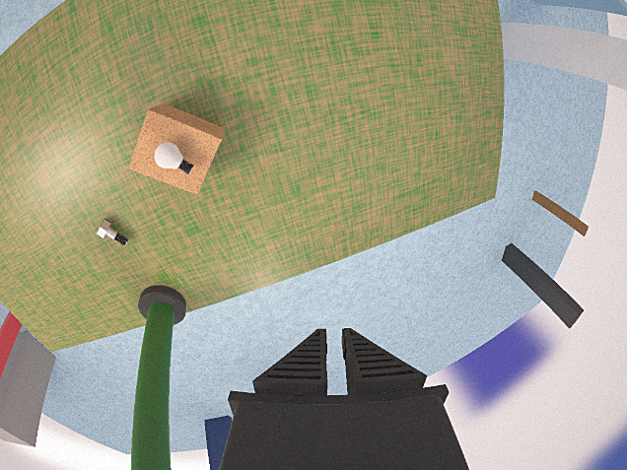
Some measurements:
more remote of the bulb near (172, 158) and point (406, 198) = point (406, 198)
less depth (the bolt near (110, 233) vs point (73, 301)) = the bolt near (110, 233)
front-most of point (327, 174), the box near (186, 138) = the box near (186, 138)
